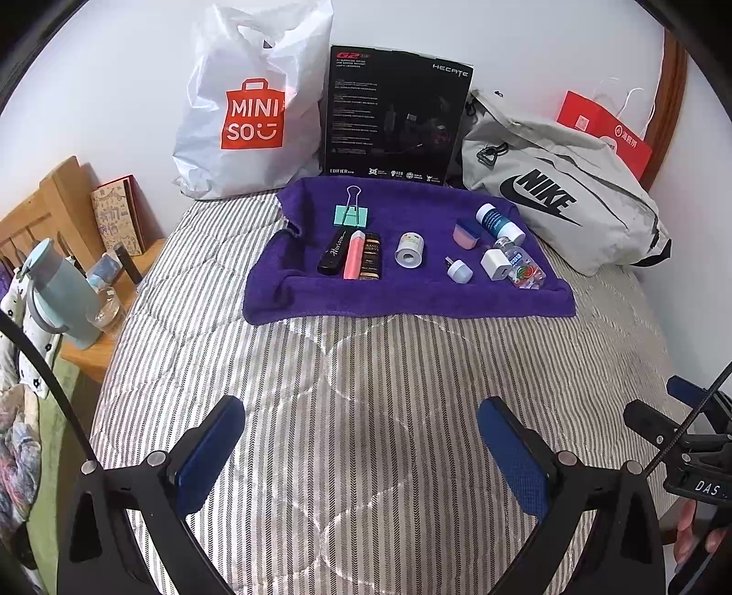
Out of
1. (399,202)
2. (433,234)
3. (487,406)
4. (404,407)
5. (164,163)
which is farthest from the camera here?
(164,163)

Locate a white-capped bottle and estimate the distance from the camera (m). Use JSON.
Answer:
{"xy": [500, 222], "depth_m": 0.347}

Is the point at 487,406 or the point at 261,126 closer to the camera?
the point at 487,406

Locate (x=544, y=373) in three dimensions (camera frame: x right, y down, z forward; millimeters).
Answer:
(196, 60, 251)

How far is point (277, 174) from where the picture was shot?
0.368 m

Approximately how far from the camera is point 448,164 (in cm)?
41.2

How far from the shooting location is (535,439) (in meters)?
0.074

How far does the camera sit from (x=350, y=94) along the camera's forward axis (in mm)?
314

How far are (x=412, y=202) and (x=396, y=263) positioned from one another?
13.4 cm

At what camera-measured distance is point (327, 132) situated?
0.365 m

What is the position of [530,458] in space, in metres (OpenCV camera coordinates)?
(0.052, 0.044, 0.067)

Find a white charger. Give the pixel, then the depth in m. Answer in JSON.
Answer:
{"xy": [495, 264], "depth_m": 0.301}

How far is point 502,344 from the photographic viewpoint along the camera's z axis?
0.270 meters

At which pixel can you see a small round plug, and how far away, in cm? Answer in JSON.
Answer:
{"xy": [459, 271], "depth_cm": 29.4}

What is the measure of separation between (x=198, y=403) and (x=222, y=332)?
0.246 feet

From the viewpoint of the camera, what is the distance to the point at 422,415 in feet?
0.731

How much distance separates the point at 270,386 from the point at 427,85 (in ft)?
1.444

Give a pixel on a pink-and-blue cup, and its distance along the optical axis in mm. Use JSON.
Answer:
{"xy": [465, 229], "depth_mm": 325}

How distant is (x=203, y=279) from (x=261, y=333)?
114mm

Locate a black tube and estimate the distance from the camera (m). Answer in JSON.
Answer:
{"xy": [333, 253], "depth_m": 0.303}

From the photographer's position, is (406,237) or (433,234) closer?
(406,237)

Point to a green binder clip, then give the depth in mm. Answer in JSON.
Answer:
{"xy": [351, 214], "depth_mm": 345}

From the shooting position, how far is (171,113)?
14.38 inches
